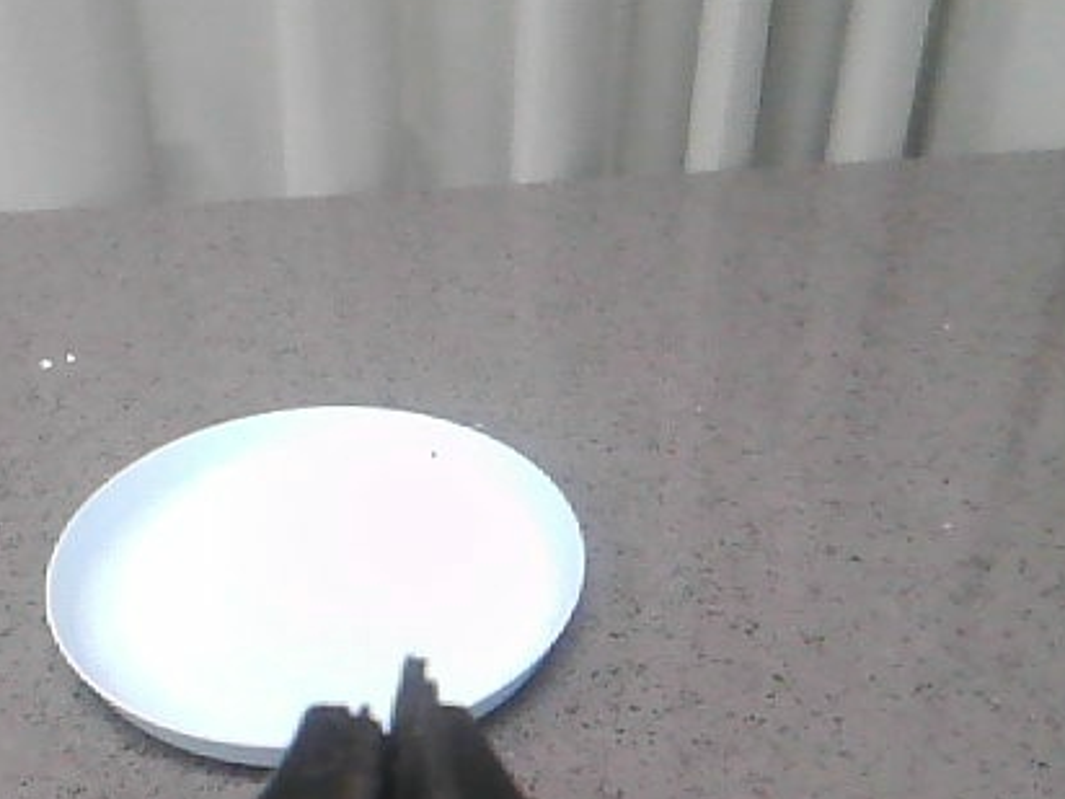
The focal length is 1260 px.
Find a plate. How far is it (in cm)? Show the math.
Location: (254, 575)
Endpoints: (59, 640), (573, 513)
Size in pixels = √((573 − 59)² + (640 − 513)²) = 529 px
Actual size ≈ 18.1 cm
Distance = focal length × actual size / size in pixels = 1260 × 18.1 / 529 = 43.1 cm
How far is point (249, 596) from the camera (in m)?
0.451
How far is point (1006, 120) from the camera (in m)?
0.758
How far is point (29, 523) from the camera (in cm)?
49.4
